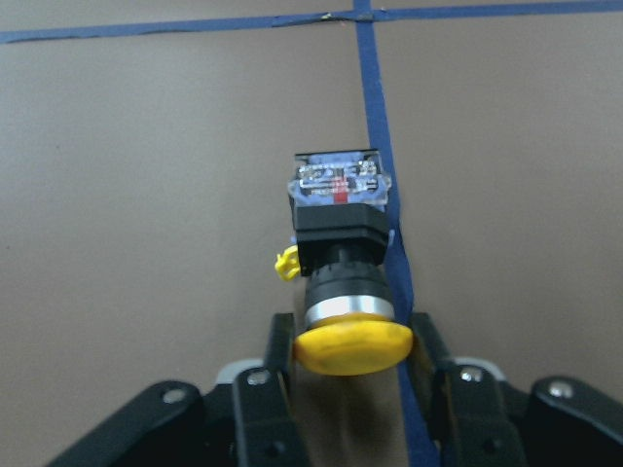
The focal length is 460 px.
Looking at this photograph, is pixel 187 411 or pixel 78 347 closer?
pixel 187 411

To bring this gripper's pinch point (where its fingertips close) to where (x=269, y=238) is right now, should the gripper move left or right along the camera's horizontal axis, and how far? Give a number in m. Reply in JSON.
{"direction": "left", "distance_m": 0.032}

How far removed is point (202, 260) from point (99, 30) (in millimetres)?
159

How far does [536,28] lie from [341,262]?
0.188 meters

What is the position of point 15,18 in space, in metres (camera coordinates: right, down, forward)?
(-0.172, -0.121, 0.256)

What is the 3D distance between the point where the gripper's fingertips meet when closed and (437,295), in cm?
3.8

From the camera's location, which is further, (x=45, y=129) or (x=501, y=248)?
(x=45, y=129)

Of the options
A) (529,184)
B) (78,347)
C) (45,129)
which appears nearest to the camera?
(78,347)

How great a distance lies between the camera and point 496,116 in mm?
214

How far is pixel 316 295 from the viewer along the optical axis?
5.66 inches

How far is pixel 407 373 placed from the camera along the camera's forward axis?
0.158m

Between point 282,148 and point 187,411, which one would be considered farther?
point 282,148

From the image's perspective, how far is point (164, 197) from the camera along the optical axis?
0.195 m

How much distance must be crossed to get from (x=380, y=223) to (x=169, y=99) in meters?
0.132

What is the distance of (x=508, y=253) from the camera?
0.590ft

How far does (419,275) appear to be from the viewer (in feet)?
0.577

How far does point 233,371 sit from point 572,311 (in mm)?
125

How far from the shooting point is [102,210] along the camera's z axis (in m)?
0.193

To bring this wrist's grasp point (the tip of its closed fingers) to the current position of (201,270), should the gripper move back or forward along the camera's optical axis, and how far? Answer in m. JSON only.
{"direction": "forward", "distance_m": 0.019}

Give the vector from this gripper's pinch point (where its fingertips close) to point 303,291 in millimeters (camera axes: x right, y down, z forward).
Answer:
(-18, -16, 15)

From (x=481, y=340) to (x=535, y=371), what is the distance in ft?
0.067

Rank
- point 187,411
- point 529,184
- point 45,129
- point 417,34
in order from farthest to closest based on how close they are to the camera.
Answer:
1. point 417,34
2. point 45,129
3. point 529,184
4. point 187,411

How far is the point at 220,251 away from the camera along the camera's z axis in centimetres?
18.3

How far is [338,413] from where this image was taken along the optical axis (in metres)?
0.153

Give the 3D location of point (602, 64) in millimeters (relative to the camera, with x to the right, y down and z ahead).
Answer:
(143, -85, 230)

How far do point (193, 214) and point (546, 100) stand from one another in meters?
0.174

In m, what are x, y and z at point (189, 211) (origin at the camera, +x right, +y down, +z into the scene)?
(-0.055, -0.009, 0.192)
